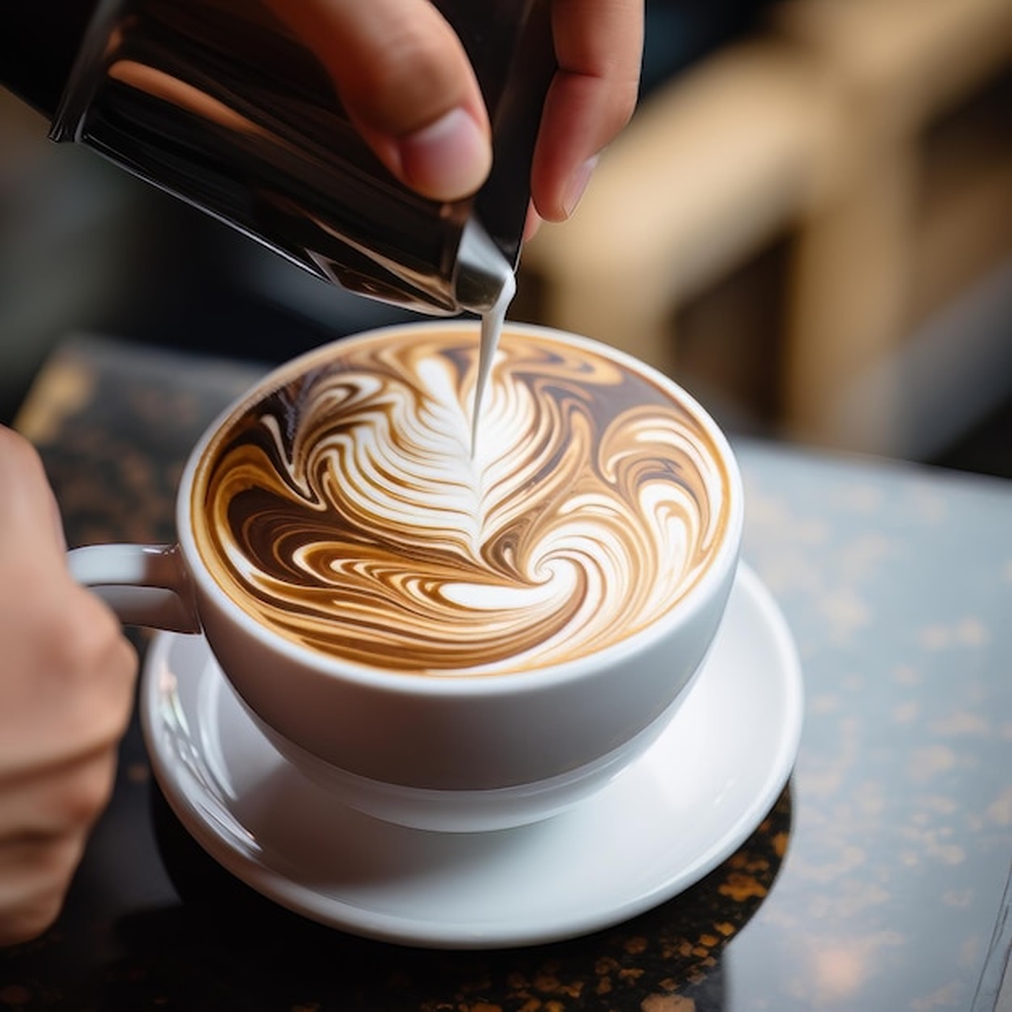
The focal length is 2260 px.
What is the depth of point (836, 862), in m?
0.46
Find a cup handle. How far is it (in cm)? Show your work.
Position in the image: (139, 584)
Edges: (68, 552), (196, 610)
Size in pixels = √((196 − 68)² + (610 − 552)²) = 141 px
Real size ≈ 2.8 cm
Distance = focal length × real size ÷ size in pixels = 2260 × 2.8 ÷ 141 = 44.9 cm
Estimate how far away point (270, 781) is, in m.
0.47
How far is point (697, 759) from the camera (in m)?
0.47
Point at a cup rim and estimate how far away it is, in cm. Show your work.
Position in the image: (472, 679)
Edges: (177, 534), (739, 543)
Size in pixels = √((739 − 177)² + (543 − 534)²) = 562 px
Real size ≈ 10.4 cm
Distance = focal length × real size ÷ size in pixels = 2260 × 10.4 ÷ 562 = 41.8 cm
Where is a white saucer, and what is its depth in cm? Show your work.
Position in the image: (505, 862)
Edges: (185, 823), (786, 780)
Size in pixels = √((786 − 185)² + (823 − 780)²) = 603 px
Real size ≈ 12.2 cm
Distance = focal length × real size ÷ size in pixels = 2260 × 12.2 ÷ 603 = 45.7 cm
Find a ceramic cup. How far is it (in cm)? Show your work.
Position in the image: (448, 565)
Edges: (80, 579), (734, 555)
Size in pixels = √((734 − 80)² + (579 − 555)²) = 654 px
Real size ≈ 12.8 cm
Distance = focal length × real size ÷ size in pixels = 2260 × 12.8 ÷ 654 = 44.2 cm
